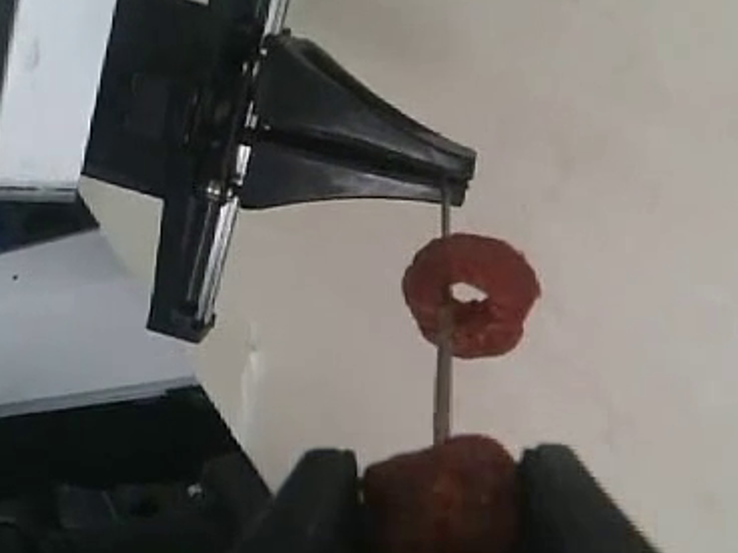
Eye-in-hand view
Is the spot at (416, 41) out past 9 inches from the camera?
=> Yes.
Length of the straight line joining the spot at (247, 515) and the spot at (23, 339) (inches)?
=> Approximately 32.1 inches.
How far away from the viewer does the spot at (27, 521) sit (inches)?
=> Approximately 21.1 inches.
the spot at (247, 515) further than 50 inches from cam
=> No.
